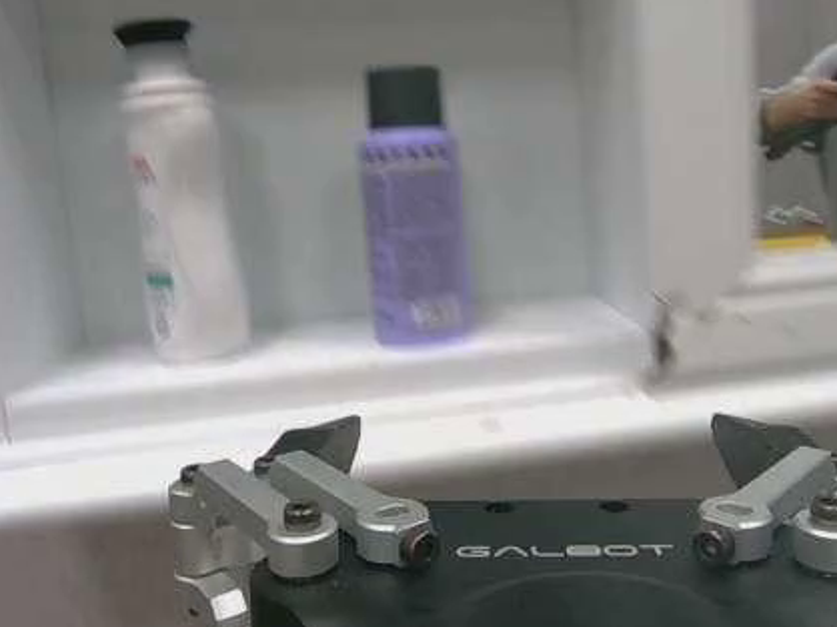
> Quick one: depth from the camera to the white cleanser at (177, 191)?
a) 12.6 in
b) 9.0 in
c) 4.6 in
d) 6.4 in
a
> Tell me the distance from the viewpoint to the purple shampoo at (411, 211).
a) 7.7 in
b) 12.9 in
b
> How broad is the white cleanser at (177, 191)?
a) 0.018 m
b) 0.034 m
b
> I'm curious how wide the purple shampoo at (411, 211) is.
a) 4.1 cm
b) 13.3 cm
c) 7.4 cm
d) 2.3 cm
a
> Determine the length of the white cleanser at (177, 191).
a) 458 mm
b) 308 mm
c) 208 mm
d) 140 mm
d
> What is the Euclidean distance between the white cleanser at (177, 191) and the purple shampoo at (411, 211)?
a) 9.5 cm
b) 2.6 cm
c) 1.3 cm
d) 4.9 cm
a
